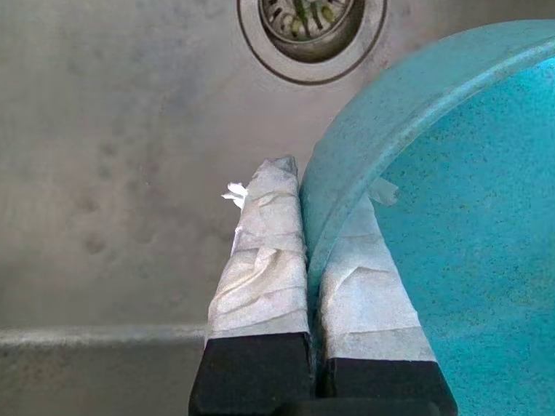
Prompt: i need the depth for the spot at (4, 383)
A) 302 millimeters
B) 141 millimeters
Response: A

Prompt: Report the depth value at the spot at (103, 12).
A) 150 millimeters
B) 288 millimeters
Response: B

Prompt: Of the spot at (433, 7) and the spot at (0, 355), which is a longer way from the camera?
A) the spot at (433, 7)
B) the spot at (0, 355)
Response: A

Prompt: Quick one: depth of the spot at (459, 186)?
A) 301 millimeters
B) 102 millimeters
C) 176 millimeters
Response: C

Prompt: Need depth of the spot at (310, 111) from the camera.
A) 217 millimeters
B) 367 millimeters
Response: B

